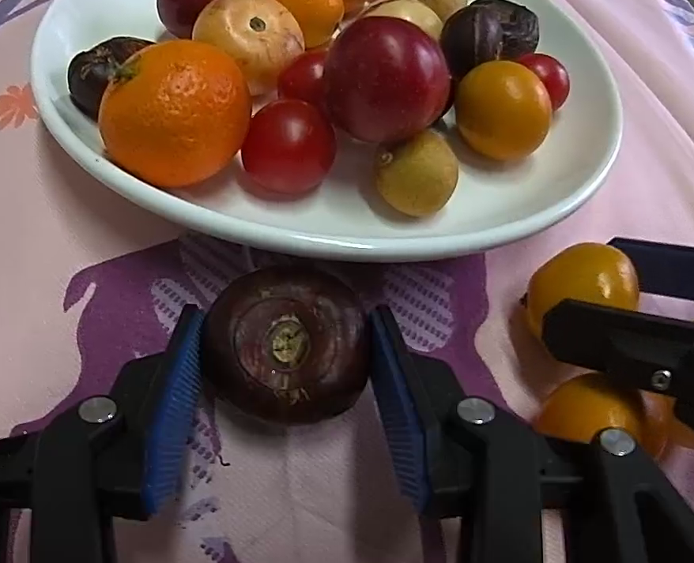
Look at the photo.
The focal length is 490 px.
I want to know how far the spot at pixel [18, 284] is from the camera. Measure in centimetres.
13.2 centimetres

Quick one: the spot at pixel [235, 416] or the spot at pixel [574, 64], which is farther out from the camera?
the spot at pixel [574, 64]

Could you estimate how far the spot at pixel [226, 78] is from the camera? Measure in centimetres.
12.6 centimetres

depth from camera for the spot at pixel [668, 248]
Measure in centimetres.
14.5 centimetres

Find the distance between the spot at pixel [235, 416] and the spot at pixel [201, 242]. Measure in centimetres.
5.8 centimetres

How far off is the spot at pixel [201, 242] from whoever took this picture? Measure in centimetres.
15.2 centimetres

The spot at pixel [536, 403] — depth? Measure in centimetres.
14.1 centimetres

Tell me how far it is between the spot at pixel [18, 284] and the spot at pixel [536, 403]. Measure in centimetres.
16.8 centimetres

